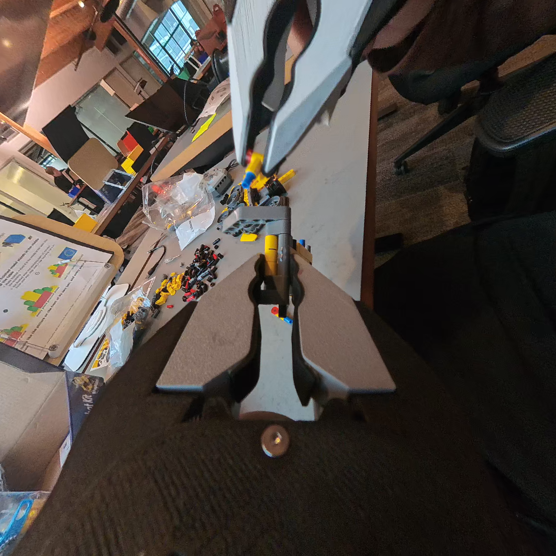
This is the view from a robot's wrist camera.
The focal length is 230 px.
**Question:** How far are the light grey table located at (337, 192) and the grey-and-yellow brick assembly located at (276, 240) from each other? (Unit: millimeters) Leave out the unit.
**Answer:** 190

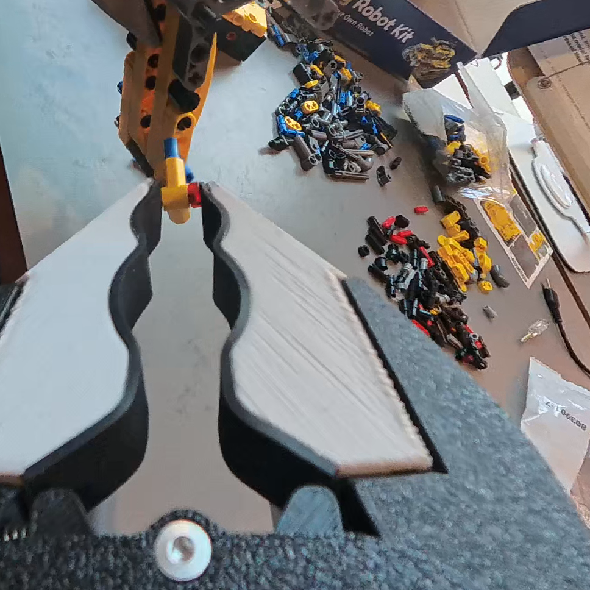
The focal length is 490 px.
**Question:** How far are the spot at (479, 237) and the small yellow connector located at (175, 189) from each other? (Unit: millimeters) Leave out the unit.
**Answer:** 395

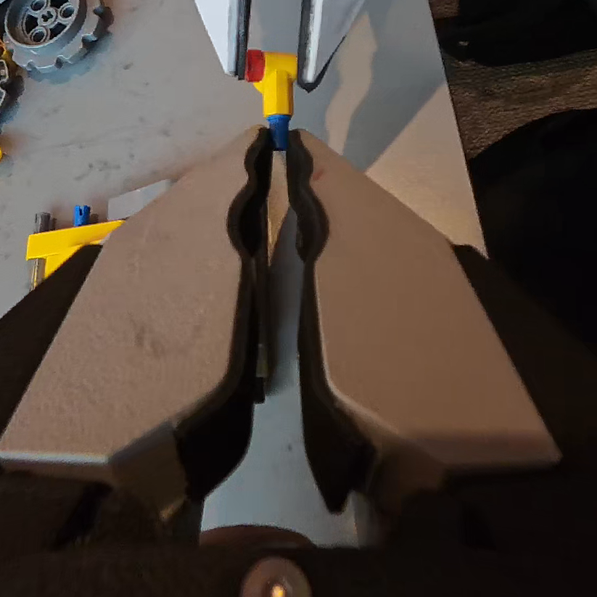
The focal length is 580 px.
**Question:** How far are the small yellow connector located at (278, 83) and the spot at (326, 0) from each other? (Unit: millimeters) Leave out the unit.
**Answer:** 23

